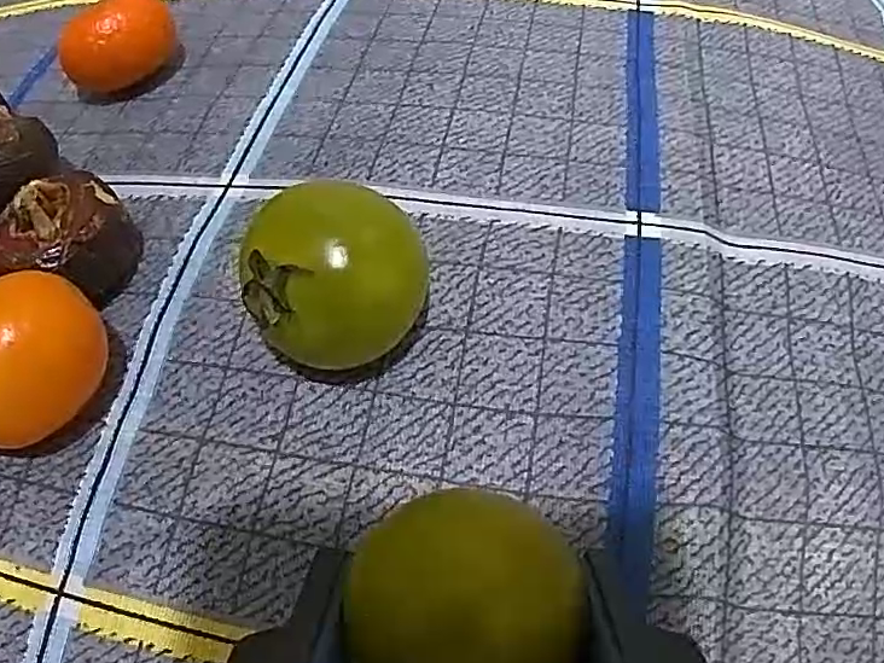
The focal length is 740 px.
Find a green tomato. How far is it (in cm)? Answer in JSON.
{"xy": [464, 608], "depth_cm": 9.4}
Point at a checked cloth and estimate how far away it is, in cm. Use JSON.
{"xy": [830, 166], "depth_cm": 18.4}
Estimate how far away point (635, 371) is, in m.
0.149
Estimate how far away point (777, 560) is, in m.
0.127
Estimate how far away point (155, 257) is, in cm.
16.9
